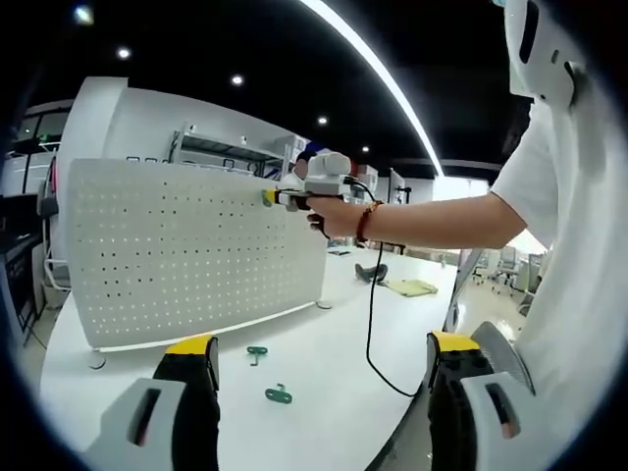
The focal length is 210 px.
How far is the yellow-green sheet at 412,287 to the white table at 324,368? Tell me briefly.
About 70.3cm apart.

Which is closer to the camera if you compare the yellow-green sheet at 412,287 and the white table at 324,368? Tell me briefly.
The closer one is the white table.

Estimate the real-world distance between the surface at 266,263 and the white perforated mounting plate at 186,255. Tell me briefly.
Close to 20.7cm.

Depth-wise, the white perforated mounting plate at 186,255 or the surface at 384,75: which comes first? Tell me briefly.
Going with the white perforated mounting plate at 186,255.

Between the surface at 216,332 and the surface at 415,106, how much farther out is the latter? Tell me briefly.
213.0cm more distance.

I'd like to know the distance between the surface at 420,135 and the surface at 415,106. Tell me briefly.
Estimated: 51.4cm.

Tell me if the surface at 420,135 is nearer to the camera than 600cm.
Yes.

